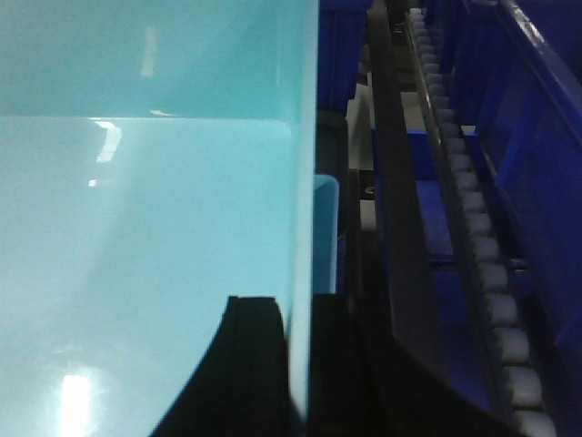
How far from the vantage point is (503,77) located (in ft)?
1.53

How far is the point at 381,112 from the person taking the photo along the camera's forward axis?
579 mm

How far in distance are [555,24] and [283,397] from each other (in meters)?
0.53

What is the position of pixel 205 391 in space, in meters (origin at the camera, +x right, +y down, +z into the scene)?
(-0.015, 0.032, 0.078)

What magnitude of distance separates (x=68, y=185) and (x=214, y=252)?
7.7 centimetres

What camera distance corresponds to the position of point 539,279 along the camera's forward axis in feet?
1.30

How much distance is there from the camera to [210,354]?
0.09 metres

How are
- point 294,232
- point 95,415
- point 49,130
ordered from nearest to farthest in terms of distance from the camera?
point 294,232, point 95,415, point 49,130

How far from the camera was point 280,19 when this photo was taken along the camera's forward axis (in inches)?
9.08

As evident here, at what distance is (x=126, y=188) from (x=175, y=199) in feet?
0.08

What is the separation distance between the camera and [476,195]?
500 mm

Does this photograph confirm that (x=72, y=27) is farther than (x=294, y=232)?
Yes

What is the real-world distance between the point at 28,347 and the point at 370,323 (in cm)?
17.1

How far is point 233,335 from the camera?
0.311 feet

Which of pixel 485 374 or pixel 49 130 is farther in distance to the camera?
pixel 485 374

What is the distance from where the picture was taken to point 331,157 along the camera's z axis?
528 millimetres

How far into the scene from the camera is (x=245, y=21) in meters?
0.22

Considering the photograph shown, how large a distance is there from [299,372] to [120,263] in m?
0.15

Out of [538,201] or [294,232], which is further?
[538,201]

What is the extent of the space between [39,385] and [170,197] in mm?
98

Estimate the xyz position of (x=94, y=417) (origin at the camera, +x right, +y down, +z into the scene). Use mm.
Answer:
(-82, 89, 189)

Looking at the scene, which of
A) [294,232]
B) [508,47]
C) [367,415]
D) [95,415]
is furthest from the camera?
[508,47]

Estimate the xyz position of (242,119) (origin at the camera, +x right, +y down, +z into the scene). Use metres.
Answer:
(-0.025, -0.044, 0.233)
